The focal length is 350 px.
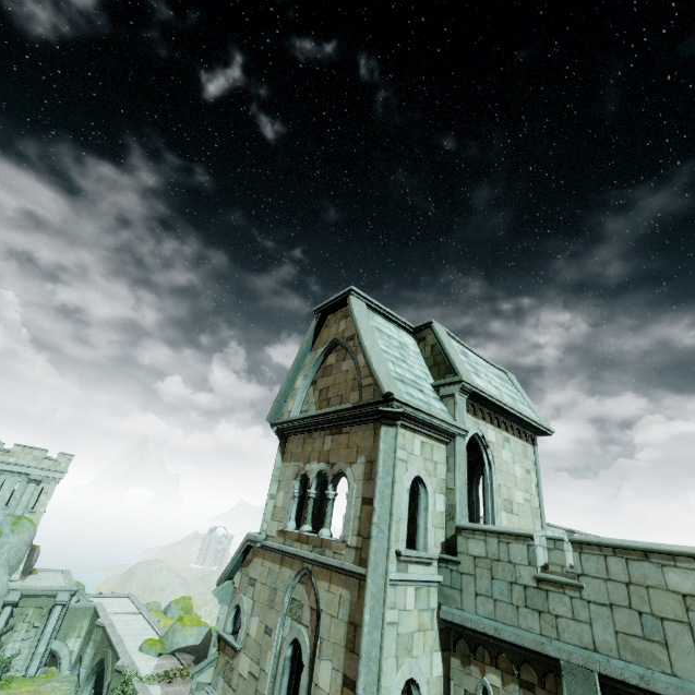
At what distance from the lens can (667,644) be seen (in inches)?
232

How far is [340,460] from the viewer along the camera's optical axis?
10653mm

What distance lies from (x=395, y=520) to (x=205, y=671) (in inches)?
350

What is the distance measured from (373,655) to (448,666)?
2844mm

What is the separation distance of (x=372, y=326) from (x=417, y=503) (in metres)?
5.86

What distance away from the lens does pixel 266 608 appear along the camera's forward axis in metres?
10.6

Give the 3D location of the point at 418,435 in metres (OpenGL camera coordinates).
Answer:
(2.12, -2.70, -10.37)

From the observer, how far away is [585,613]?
6.83m

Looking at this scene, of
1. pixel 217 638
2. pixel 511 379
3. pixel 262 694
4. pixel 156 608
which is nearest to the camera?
pixel 262 694

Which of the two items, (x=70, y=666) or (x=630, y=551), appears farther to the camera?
(x=70, y=666)

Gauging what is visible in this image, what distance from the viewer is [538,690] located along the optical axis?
707cm

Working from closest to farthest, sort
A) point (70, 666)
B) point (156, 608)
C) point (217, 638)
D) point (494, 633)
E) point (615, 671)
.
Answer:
point (615, 671)
point (494, 633)
point (217, 638)
point (70, 666)
point (156, 608)

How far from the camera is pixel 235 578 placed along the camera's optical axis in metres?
12.5

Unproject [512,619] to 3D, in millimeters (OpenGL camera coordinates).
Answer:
(3657, -6069, -7699)

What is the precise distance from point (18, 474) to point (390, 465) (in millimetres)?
39556

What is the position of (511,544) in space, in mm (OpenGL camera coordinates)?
(3906, -4759, -8289)

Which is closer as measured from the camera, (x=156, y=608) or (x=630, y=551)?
(x=630, y=551)

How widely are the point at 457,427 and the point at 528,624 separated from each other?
16.0 ft

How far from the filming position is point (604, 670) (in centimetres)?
630

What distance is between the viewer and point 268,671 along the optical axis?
9.49m

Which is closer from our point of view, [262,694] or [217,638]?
[262,694]

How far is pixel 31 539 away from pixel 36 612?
601cm

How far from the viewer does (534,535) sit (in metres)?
7.99
